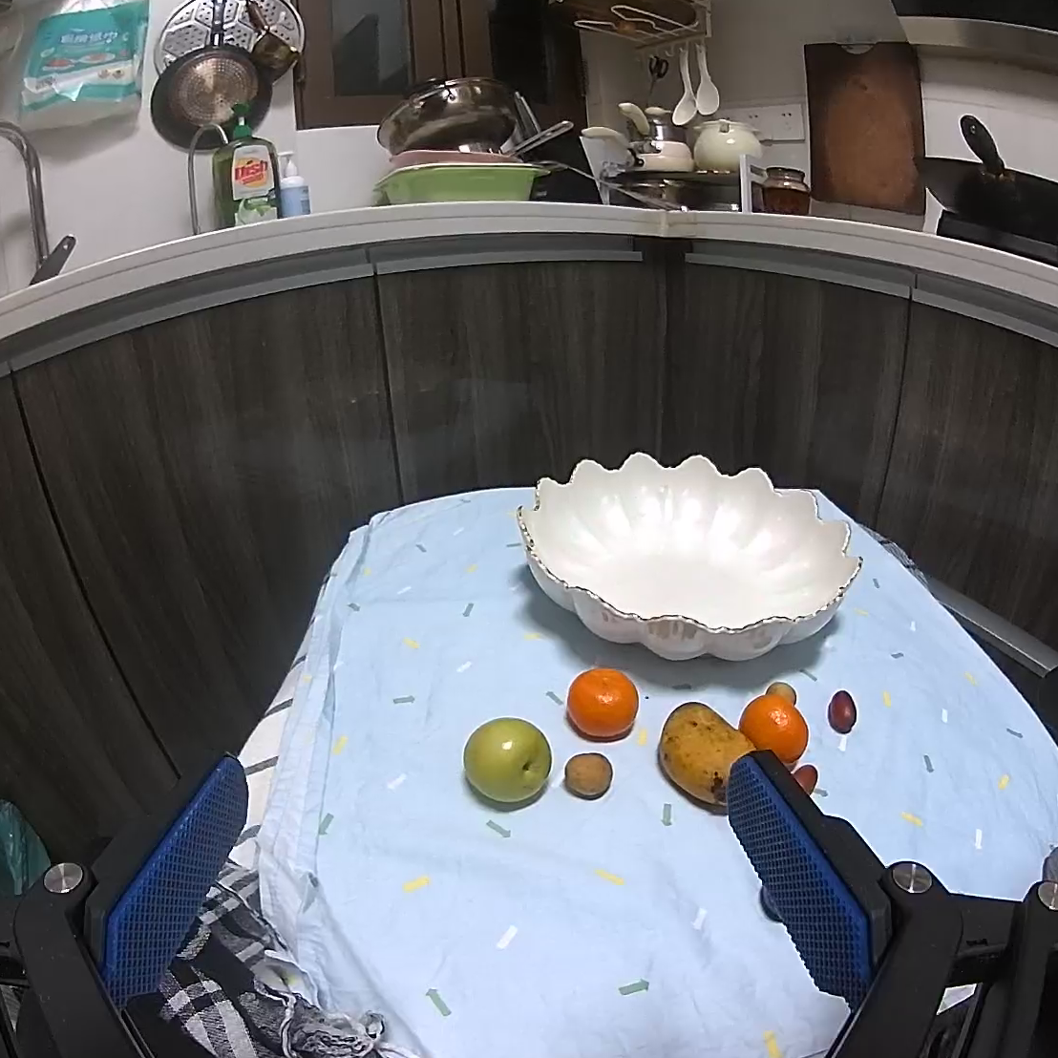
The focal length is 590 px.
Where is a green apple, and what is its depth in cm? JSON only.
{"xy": [506, 760], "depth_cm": 30.1}
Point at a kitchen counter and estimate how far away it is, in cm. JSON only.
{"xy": [399, 225], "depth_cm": 52.8}
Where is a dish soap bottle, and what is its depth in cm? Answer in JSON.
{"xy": [243, 182], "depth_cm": 75.3}
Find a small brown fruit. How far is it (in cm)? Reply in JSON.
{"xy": [587, 774], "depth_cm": 31.2}
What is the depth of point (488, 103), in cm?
78.4
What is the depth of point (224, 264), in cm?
46.0
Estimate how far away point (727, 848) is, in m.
0.28
